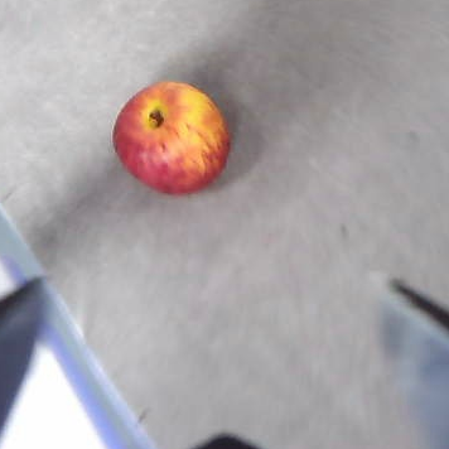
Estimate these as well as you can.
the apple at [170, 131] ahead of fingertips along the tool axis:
0.235 m
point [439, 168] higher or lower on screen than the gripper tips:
higher
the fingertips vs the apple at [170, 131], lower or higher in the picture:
lower
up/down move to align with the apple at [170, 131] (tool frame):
down by 0.029 m
